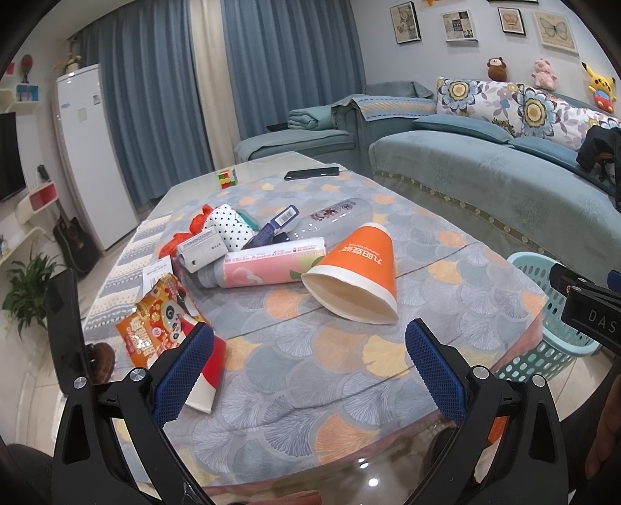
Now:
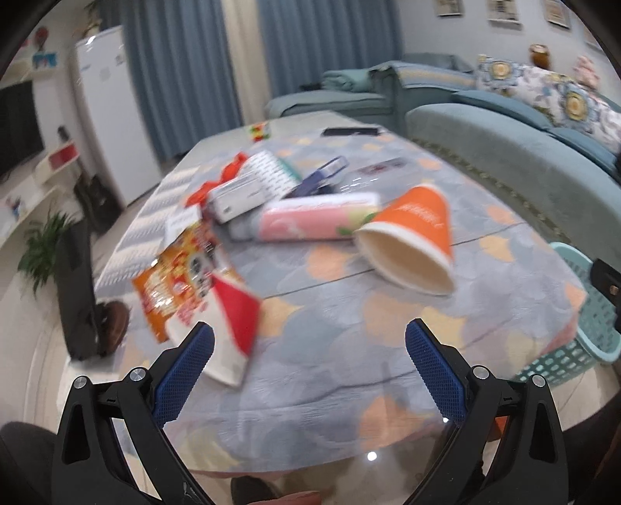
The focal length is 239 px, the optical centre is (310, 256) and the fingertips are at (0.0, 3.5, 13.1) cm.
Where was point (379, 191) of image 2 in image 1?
[328, 234]
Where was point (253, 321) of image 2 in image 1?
[221, 358]
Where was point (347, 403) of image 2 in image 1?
[302, 423]
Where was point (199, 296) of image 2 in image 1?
[174, 337]
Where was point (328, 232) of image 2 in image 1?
[283, 276]
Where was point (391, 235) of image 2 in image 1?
[332, 277]
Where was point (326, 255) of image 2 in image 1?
[283, 297]
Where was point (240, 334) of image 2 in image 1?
[208, 369]
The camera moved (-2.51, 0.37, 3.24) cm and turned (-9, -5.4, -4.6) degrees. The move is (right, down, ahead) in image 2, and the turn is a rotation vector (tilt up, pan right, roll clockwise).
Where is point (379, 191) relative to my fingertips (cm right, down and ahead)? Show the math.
Match in image 1: (328, 234)
Lens distortion: too large to triangulate
Estimated depth ≈ 28.3 cm
Right of the camera ≈ 8.6 cm
Down from the camera ≈ -8.2 cm
Offset = (right, down, depth) - fingertips = (8.6, -8.2, 28.3) - (0.0, 3.5, 13.1) = (8.6, -11.7, 15.2) cm
If I closed now, would that point be between the fingertips? no
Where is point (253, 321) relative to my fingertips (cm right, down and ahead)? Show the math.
Match in image 1: (221, 358)
Lens distortion: too large to triangulate
Estimated depth ≈ 17.7 cm
Right of the camera ≈ -4.4 cm
Down from the camera ≈ 5.0 cm
Offset = (right, down, depth) - fingertips = (-4.4, 5.0, 17.7) - (0.0, 3.5, 13.1) = (-4.4, 1.5, 4.6) cm
If I closed now, would that point be between the fingertips? no
